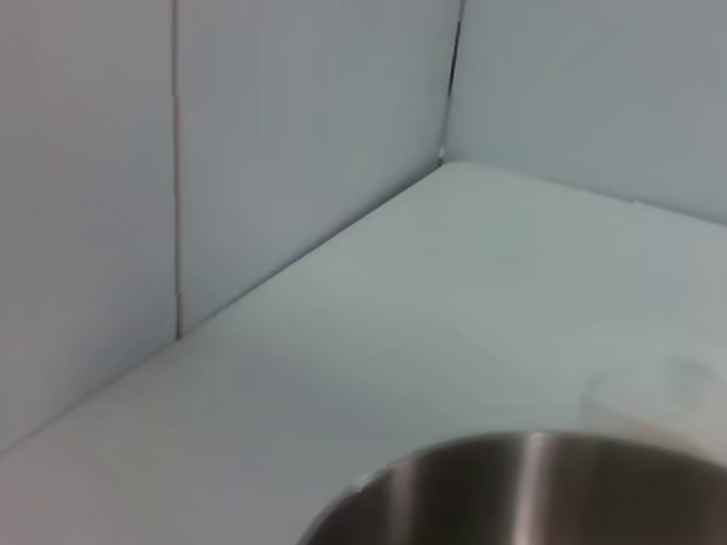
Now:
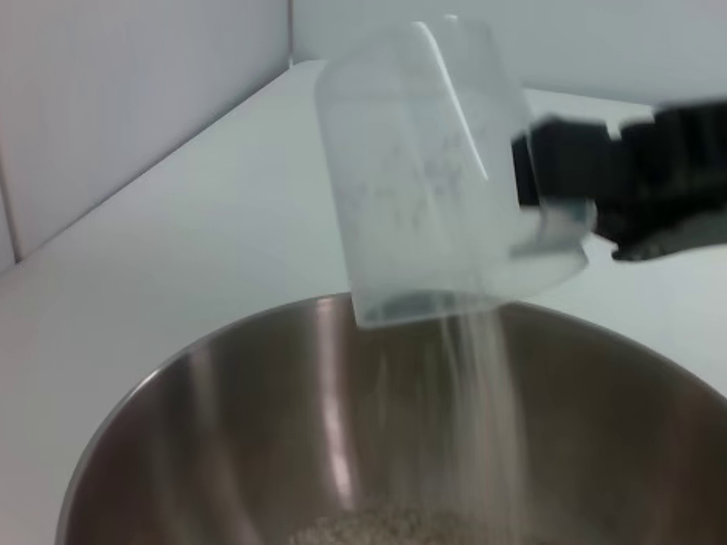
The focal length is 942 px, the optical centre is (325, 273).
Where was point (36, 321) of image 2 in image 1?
[197, 398]
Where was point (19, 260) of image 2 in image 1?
[179, 337]
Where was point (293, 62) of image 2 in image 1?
[445, 161]
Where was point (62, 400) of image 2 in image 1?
[222, 484]
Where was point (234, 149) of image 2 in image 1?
[387, 240]
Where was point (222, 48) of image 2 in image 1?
[382, 141]
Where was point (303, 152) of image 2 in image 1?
[454, 250]
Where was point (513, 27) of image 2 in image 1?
[675, 143]
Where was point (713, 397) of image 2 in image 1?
out of view
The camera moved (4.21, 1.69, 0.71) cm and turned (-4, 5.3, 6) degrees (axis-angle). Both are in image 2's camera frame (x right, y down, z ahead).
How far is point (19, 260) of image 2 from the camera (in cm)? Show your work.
Same point in image 1: (179, 337)
Lens distortion: small
Without the rotation = (179, 337) rotated by (4, -5.3, -6) degrees = (93, 292)
Disparity in x = 93 − 19 = 74 px
Pixels from centre = 93 − 325 = -232 px
Depth = (focal length × move right − pixels from centre × move ahead) / disparity = (942 × 4.21 − (-232) × 0.71) / 74 = (3965.82 − (-164.72)) / 74 = 4130.54 / 74 = 55.8 cm
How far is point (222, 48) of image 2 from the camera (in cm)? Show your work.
Same point in image 1: (382, 141)
Lens distortion: small
Without the rotation = (382, 141) rotated by (4, -5.3, -6) degrees = (277, 73)
Disparity in x = 277 − 222 = 55 px
Pixels from centre = 277 − 325 = -48 px
Depth = (focal length × move right − pixels from centre × move ahead) / disparity = (942 × 4.21 − (-48) × 0.71) / 55 = (3965.82 − (-34.08)) / 55 = 3999.9 / 55 = 72.7 cm
